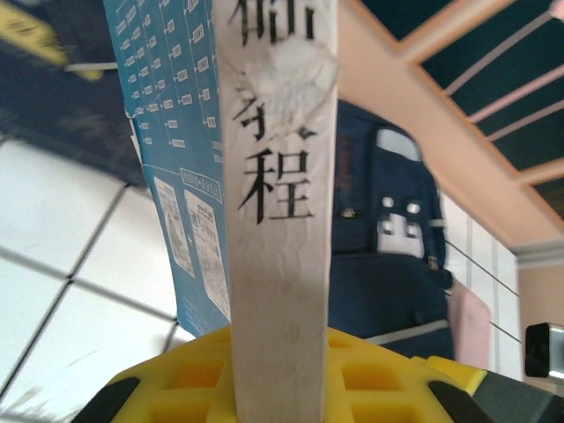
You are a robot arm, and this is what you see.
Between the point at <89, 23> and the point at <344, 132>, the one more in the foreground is the point at <89, 23>.
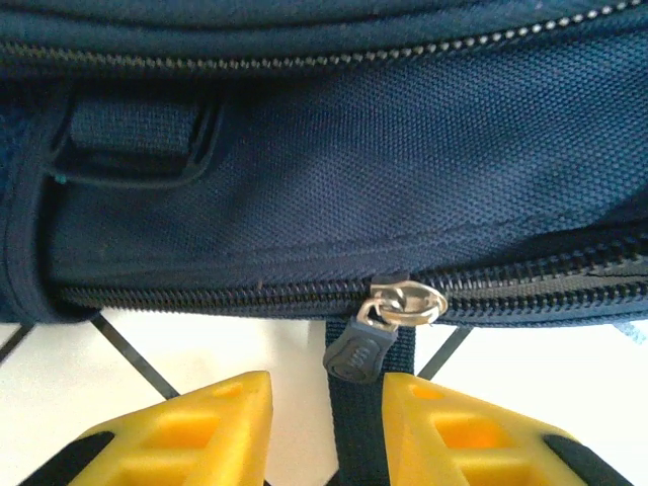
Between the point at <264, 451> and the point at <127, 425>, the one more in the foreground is the point at <127, 425>.
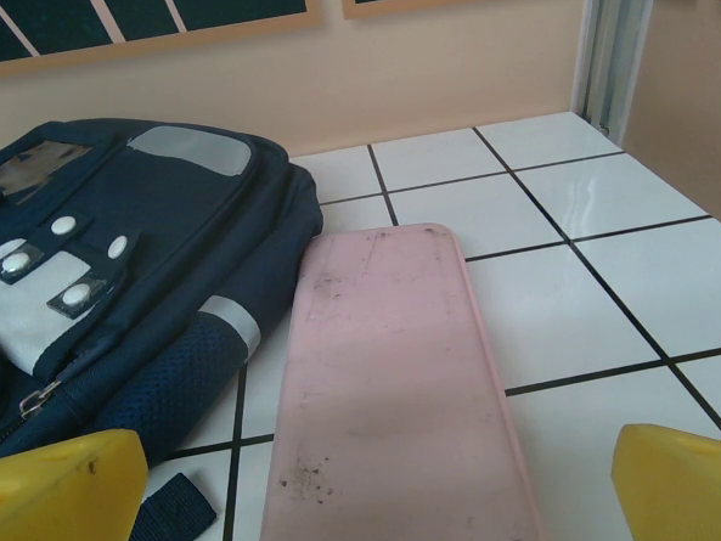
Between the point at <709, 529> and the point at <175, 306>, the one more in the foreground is the point at <709, 529>.
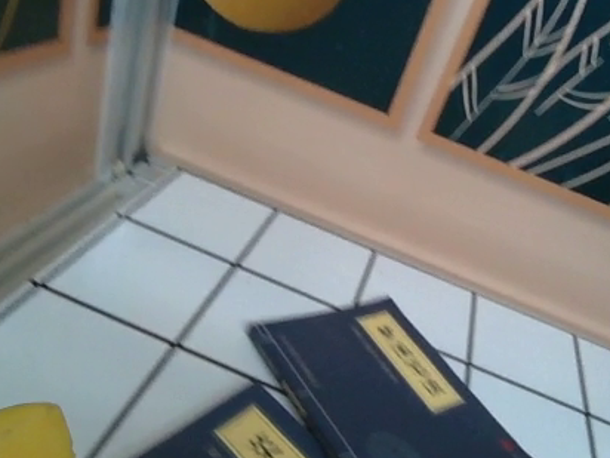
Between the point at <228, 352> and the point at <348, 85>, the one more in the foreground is the point at <228, 352>.
